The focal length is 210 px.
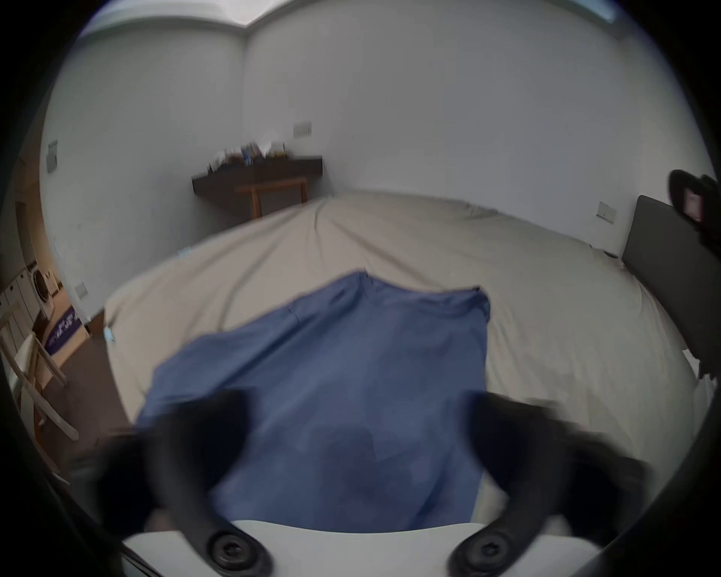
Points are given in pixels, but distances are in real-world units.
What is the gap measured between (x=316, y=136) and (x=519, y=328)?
66.12 inches

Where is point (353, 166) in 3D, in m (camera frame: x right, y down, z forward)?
(-0.049, -0.848, 1.320)

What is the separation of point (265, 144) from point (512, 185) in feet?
6.307

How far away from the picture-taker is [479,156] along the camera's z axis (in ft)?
3.153

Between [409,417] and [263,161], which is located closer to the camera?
[409,417]

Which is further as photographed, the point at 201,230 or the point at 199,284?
the point at 201,230

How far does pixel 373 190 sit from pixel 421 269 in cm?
109.4

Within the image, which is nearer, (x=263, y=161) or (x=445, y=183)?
(x=263, y=161)

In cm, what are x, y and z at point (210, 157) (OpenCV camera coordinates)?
(-131.2, -115.4, 132.9)

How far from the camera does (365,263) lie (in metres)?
0.428

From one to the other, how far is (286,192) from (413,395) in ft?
4.658

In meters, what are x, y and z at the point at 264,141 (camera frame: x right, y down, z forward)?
(-0.856, -1.308, 1.473)

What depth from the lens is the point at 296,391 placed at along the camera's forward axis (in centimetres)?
18.2

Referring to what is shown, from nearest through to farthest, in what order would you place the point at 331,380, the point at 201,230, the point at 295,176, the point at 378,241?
the point at 331,380 → the point at 378,241 → the point at 295,176 → the point at 201,230

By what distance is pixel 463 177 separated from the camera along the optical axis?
3.508 ft

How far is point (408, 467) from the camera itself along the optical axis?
0.405 feet

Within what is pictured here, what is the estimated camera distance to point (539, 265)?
47.0 cm

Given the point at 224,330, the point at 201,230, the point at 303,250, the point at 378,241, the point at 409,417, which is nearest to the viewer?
the point at 409,417

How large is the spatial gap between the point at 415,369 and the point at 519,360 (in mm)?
147

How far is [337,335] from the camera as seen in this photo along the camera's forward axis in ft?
0.828

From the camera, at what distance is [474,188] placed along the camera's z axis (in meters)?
1.070

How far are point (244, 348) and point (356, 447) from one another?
169mm

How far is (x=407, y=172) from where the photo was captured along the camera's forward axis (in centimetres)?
120.3
